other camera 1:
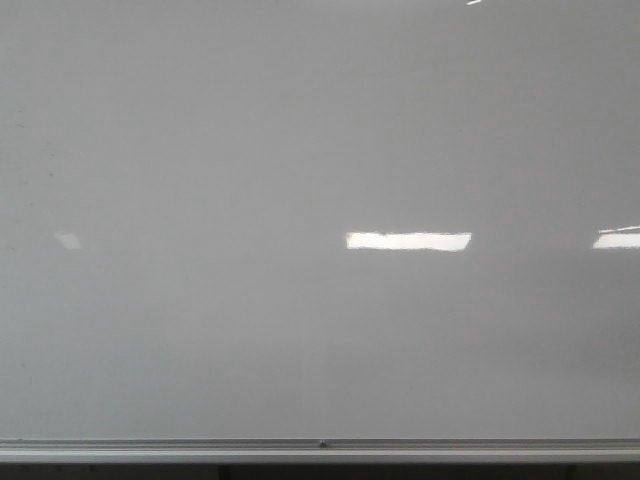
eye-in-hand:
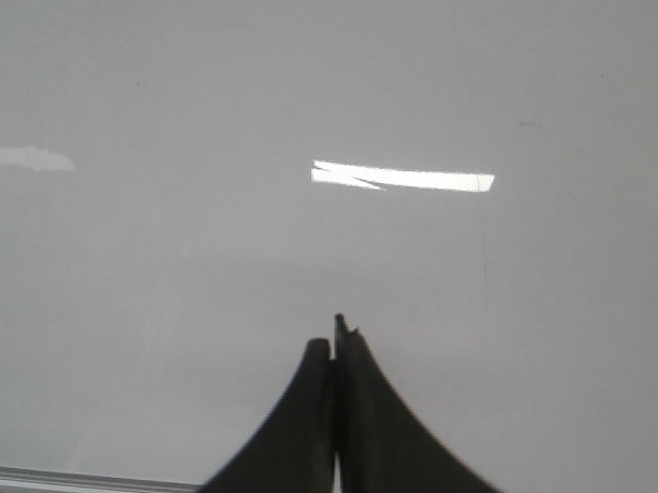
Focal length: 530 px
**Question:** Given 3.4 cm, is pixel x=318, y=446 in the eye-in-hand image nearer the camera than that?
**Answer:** No.

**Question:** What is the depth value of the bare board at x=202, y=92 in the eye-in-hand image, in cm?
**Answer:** 32.9 cm from the camera.

